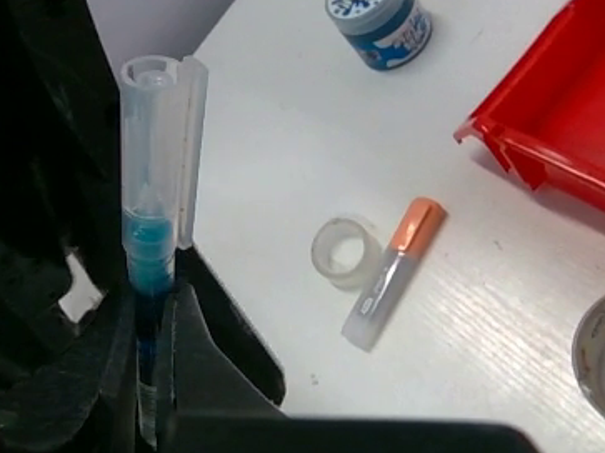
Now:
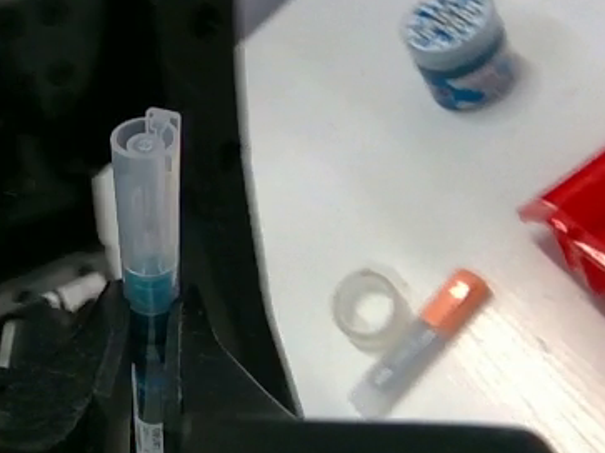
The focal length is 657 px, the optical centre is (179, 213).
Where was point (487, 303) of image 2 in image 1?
[445, 222]
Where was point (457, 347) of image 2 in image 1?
[427, 264]
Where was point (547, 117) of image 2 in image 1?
[464, 56]
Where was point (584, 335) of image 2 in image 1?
[531, 227]
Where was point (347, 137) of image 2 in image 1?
[297, 113]
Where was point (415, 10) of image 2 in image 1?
out of view
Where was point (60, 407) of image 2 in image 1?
on the gripper
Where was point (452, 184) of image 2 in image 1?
[395, 130]
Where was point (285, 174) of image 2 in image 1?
[248, 157]
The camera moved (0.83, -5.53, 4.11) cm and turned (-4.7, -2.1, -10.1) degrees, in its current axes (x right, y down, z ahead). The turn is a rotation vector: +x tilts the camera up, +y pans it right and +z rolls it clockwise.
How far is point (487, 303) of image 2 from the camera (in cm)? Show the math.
Same point in image 1: (445, 222)
Lens distortion: small
Corrected for the turn = (445, 222) rotated by (4.7, 2.1, 10.1) degrees = (472, 217)
Disparity in y = 217 - 303 = -86 px
Pixels from centre = 217 - 213 = 4 px
Depth = (focal length × move down - pixels from centre × move ahead) / disparity = (657 × (-5.53) - 4 × 4.11) / (-86) = (-3633.21 - 16.44) / (-86) = -3649.65 / (-86) = 42.4 cm
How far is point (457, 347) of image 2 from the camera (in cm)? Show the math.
Same point in image 1: (427, 264)
Lens distortion: small
Corrected for the turn = (427, 264) rotated by (4.7, 2.1, 10.1) degrees = (445, 256)
Disparity in y = 256 - 347 = -91 px
Pixels from centre = 256 - 213 = 43 px
Depth = (focal length × move down - pixels from centre × move ahead) / disparity = (657 × (-5.53) - 43 × 4.11) / (-91) = (-3633.21 - 176.73) / (-91) = -3809.94 / (-91) = 41.9 cm
